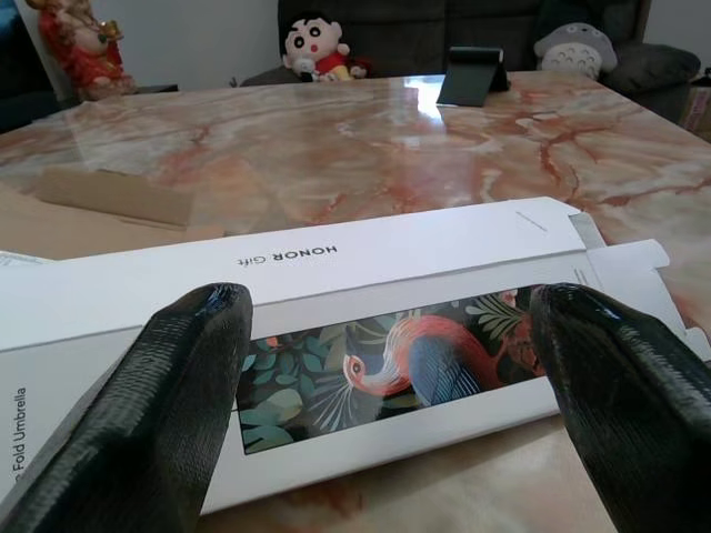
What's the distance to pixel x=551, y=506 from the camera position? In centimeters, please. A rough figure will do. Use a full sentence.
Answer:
The camera sees pixel x=551, y=506 at a depth of 14 cm.
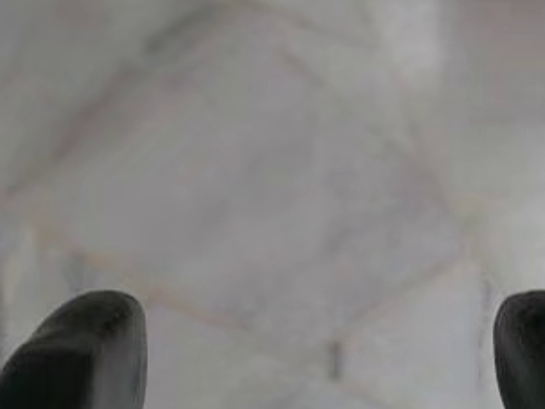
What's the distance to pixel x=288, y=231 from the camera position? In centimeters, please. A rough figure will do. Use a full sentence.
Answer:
The camera sees pixel x=288, y=231 at a depth of 71 cm.
